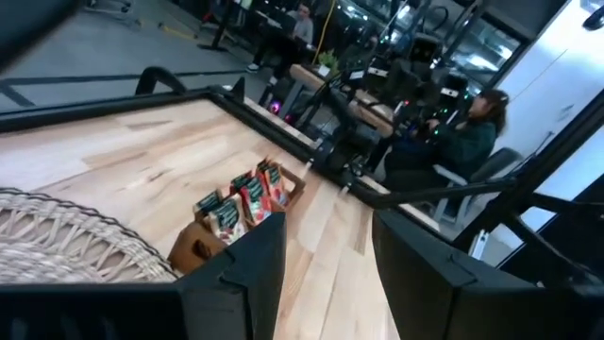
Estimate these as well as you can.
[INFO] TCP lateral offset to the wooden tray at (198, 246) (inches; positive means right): -5
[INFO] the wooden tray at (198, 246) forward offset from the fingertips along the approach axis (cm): 18
